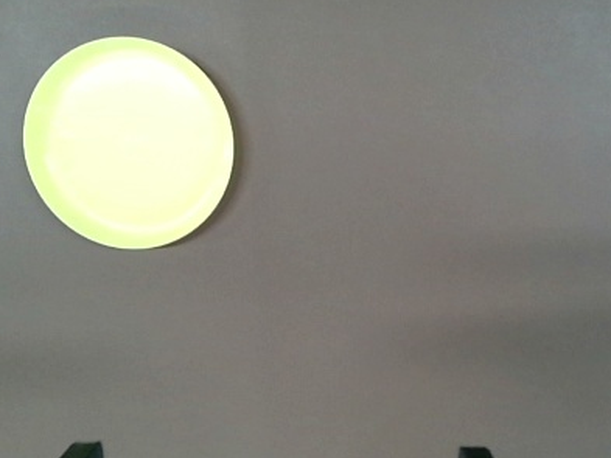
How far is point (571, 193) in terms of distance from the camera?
54.2 cm

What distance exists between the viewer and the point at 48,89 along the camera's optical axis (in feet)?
1.745

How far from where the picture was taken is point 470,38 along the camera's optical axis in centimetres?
52.6

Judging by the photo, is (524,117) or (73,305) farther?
(73,305)

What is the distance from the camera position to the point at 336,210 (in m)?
0.550

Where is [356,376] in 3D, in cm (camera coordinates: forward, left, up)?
(57.1, -4.9, -14.1)

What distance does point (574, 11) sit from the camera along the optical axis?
0.520 metres

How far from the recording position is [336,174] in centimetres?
54.6

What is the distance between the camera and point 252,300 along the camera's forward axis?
1.851ft

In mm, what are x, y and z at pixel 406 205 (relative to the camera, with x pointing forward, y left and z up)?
(548, -92, 21)

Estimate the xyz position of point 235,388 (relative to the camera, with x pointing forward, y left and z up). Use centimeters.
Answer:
(57.6, 6.7, -15.4)

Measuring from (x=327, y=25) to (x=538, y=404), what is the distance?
16.02 inches

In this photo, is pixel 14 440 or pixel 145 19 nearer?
pixel 145 19

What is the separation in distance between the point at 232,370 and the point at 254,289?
82 millimetres

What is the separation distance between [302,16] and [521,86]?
20.3 cm

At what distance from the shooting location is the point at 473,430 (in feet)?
1.886

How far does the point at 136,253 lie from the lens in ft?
1.845

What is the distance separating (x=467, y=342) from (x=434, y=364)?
0.037 metres

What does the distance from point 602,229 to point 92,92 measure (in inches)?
18.78

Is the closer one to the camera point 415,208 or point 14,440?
point 415,208

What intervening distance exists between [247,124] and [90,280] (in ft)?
0.677
